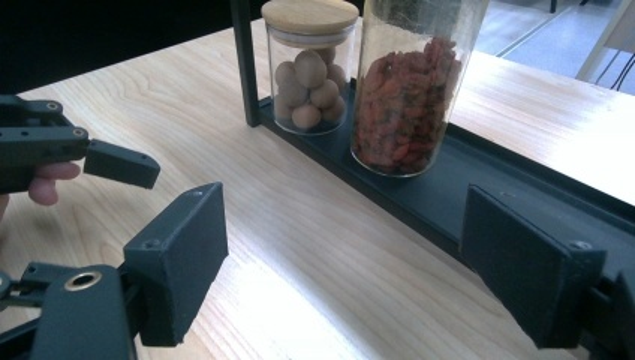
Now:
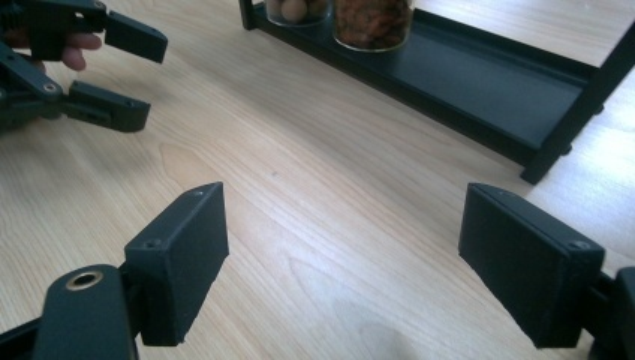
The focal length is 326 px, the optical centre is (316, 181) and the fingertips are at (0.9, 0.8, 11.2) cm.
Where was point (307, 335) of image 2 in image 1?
out of view
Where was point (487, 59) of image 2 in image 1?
[530, 191]
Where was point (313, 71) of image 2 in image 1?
[329, 191]
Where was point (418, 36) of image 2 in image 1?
[447, 155]
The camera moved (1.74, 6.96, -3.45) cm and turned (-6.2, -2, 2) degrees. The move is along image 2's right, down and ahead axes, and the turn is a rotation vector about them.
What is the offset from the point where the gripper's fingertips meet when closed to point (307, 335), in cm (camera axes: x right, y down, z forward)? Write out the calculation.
Match in image 1: out of view, so can't triangulate
Depth ≈ 12.7 cm
Right of the camera = (x − centre x) × depth ÷ focal length = (307 − 316) × 12.7 ÷ 326 = -0.4 cm
Down from the camera = (y − centre y) × depth ÷ focal length = (335 − 181) × 12.7 ÷ 326 = 6.0 cm
From the fingertips = (right, down, depth) − fingertips = (-0.4, 6.0, 12.7) − (0.9, 0.8, 11.2) = (-1.3, 5.2, 1.5) cm
Would the fingertips close on that exact spot? no
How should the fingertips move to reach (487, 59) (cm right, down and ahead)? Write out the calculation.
Match in image 1: (530, 191)
Lens distortion: small
Without the rotation = (530, 191) rotated by (6.2, 2, -2) degrees = (547, 148)
Shift in y = 148 − 59 = 89 px
Pixels from centre = 148 − 181 = -33 px
Depth = (focal length × move down − pixels from centre × move ahead) ÷ shift = (326 × 6.96 − (-33) × (-3.45)) ÷ 89 = (2268.96 − 113.85) ÷ 89 = 2155.11 ÷ 89 = 24.2 cm
Right of the camera ≈ 12.8 cm
Down from the camera ≈ -9.2 cm
From the fingertips = (right, down, depth) − fingertips = (12.8, -9.2, 24.2) − (0.9, 0.8, 11.2) = (11.9, -10.0, 13.0) cm
Would the fingertips close on that exact spot? no
